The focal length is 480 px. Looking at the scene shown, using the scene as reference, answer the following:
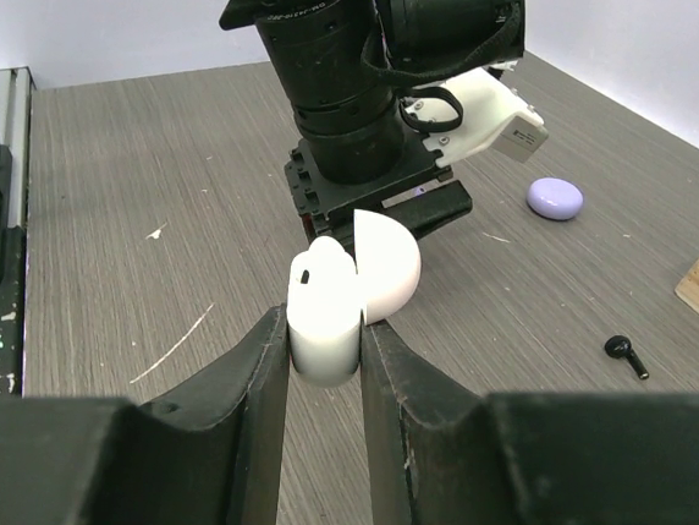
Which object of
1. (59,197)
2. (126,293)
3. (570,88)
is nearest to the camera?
(126,293)

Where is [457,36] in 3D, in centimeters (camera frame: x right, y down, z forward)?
(4.5, -9.5, 20.2)

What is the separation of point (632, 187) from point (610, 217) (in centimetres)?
6.8

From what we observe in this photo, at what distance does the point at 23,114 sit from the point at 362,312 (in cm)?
56.0

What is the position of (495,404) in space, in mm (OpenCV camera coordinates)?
(11, 11, 38)

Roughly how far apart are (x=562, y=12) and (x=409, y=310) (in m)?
0.613

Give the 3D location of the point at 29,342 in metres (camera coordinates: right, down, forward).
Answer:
(-0.214, 0.053, 0.310)

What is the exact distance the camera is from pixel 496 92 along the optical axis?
279 mm

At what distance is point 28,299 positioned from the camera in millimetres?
336

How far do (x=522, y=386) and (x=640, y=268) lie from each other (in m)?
0.177

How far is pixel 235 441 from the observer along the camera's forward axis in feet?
0.211

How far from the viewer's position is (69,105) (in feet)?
1.778

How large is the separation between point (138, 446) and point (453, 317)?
12.96 inches

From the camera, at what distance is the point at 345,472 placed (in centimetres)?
26.7

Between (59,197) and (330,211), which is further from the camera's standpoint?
(59,197)

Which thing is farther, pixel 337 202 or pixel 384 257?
pixel 337 202

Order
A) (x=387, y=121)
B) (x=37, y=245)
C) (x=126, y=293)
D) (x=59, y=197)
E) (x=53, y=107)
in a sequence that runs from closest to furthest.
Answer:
(x=387, y=121) → (x=126, y=293) → (x=37, y=245) → (x=59, y=197) → (x=53, y=107)

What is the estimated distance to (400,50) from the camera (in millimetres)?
210

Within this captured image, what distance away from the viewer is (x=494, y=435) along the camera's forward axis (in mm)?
38

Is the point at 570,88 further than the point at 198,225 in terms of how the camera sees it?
Yes

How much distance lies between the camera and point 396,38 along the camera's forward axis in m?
0.206

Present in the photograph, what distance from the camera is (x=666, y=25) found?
0.599 meters

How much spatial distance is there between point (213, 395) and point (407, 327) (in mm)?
273
